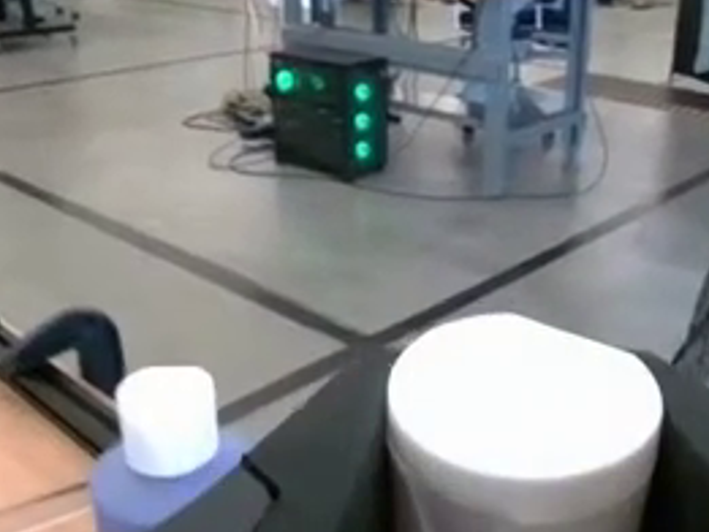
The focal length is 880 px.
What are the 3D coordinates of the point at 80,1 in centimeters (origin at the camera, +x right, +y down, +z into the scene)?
(-189.7, -185.5, 628.4)

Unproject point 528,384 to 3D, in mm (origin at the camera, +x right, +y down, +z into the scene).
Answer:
(18, 12, 88)

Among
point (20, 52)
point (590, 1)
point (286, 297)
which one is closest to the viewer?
point (286, 297)

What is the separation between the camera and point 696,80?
4.85 m

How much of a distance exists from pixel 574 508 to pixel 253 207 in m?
3.23

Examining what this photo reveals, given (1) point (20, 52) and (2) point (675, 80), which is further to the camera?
(1) point (20, 52)

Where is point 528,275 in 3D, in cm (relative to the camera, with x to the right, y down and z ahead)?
(54.3, 2.8, 269.6)

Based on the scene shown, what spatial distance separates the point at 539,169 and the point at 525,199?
0.39m

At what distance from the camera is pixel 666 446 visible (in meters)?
0.08

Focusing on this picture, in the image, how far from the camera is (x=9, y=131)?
415.0 cm

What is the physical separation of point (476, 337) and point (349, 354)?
220.2 cm

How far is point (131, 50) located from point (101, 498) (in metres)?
5.59

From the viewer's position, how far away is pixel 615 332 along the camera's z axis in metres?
2.35

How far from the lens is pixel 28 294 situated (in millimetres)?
2641

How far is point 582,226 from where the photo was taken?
306.8 cm

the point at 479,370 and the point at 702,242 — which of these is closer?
the point at 479,370

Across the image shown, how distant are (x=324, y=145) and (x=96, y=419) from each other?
3.11 meters

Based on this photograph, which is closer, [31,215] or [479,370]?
[479,370]

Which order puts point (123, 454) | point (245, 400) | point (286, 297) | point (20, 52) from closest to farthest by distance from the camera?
point (123, 454) < point (245, 400) < point (286, 297) < point (20, 52)

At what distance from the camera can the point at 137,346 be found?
2.37 metres

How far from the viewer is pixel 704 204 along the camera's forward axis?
127.54 inches

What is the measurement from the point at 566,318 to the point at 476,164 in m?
1.43

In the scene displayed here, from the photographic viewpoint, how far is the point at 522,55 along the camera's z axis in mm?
3416
